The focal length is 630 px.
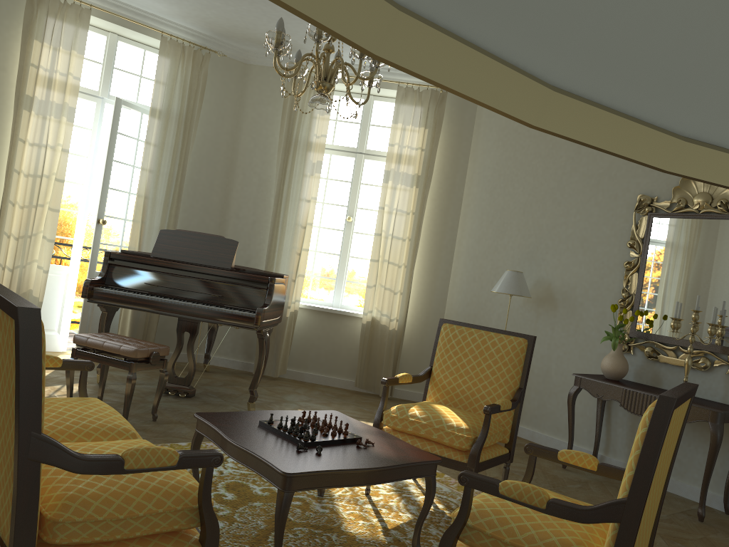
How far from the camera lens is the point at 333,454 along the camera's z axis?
279cm

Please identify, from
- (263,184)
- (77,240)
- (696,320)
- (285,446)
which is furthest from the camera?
(263,184)

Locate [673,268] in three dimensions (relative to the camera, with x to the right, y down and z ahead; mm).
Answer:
(2477, -43, 5055)

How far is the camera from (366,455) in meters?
2.85

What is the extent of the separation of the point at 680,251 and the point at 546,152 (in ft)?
5.62

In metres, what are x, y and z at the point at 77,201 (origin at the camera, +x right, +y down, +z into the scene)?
(-3.00, -0.76, 6.60)

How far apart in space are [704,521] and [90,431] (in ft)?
13.1

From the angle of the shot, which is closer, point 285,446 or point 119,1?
point 285,446

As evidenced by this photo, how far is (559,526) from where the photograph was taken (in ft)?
6.87

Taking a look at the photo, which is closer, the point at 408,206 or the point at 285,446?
the point at 285,446

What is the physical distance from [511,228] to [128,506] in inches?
205

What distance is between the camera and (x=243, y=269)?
5.52 m

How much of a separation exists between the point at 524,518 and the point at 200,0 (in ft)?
18.0

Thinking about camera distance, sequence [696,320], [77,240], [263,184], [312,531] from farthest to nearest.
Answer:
[263,184] > [77,240] > [696,320] > [312,531]

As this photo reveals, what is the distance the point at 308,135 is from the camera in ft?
22.9

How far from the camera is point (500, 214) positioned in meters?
6.55

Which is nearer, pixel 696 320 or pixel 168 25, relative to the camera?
pixel 696 320

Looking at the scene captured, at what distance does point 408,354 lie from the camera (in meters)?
7.02

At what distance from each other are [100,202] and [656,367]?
543 cm

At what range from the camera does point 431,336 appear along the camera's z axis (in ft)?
23.0

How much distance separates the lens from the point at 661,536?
12.7 feet

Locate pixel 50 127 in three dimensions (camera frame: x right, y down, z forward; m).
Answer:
(-2.96, -1.37, 5.95)

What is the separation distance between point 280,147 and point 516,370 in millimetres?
4210
